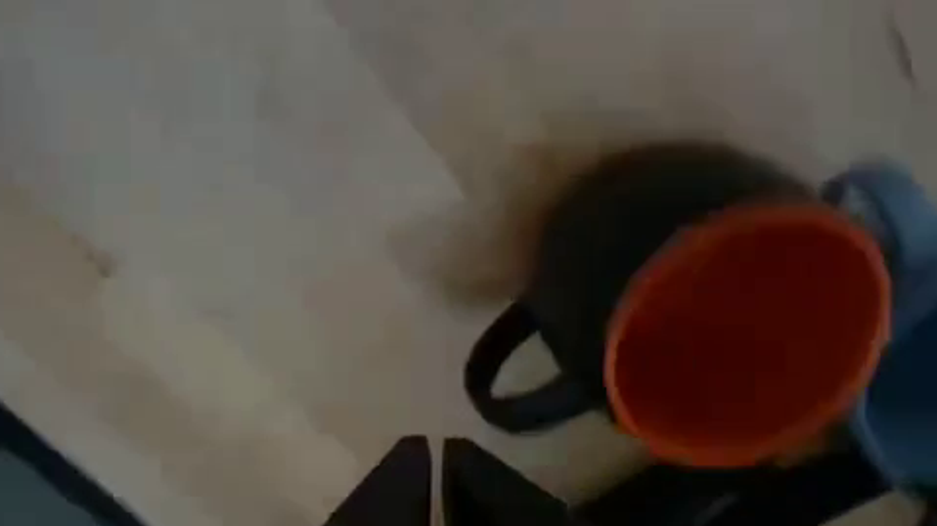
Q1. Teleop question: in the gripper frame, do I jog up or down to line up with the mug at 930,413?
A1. To aim directly at the mug at 930,413, the end effector must shift, in its own frame, down.

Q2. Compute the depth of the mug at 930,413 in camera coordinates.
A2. The mug at 930,413 lies at roughly 26.1 centimetres from the camera.

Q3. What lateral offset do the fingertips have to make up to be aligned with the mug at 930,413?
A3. The off-center distance of the mug at 930,413 from the gripper centerline is 21.8 centimetres right.

